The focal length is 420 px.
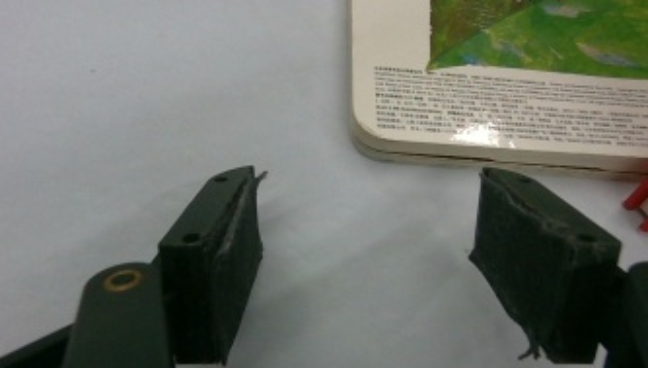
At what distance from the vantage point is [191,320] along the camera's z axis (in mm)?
66

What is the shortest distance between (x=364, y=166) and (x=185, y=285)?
2.83 inches

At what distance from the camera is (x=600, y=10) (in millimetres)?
149

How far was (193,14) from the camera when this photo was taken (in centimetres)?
14.3

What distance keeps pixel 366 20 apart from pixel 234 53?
0.045 m

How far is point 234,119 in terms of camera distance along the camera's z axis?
4.99 inches

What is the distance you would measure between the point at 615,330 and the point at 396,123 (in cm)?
7.4

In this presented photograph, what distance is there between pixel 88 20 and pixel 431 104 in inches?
4.44

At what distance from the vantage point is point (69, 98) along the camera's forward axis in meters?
0.123

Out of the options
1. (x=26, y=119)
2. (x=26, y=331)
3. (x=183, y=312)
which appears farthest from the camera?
(x=26, y=119)

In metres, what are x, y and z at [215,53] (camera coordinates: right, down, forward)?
(-0.035, -0.043, 0.137)

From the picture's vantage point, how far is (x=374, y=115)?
0.399 feet

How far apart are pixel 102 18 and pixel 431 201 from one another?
0.120 meters

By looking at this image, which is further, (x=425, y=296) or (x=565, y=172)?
(x=565, y=172)

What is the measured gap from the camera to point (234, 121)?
4.98 inches

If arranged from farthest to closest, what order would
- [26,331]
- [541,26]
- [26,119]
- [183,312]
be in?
1. [541,26]
2. [26,119]
3. [26,331]
4. [183,312]

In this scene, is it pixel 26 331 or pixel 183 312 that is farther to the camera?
pixel 26 331

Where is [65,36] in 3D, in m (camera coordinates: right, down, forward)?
(-0.081, -0.047, 0.132)

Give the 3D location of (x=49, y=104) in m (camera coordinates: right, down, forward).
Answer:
(-0.079, -0.023, 0.121)

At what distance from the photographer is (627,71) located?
137mm

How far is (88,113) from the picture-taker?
0.399ft

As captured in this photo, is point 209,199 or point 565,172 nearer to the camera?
point 209,199
